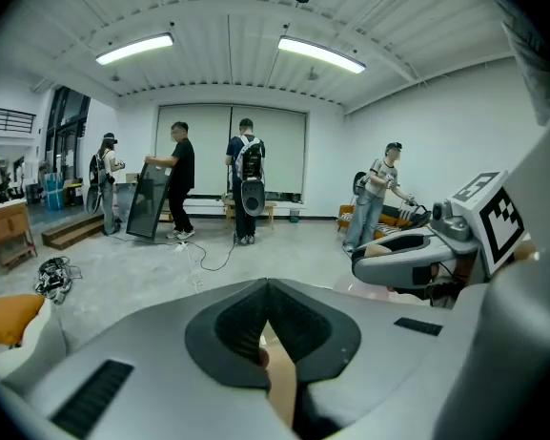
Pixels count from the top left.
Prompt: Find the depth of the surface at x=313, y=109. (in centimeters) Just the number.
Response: 292.8

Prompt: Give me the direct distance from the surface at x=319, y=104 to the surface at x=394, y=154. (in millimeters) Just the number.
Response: 2522

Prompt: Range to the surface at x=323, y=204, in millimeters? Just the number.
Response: 3690

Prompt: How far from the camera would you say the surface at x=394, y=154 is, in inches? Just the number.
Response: 58.1

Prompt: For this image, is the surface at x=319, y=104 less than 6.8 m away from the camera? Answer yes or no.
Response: Yes

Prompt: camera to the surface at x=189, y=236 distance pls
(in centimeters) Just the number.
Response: 202.2

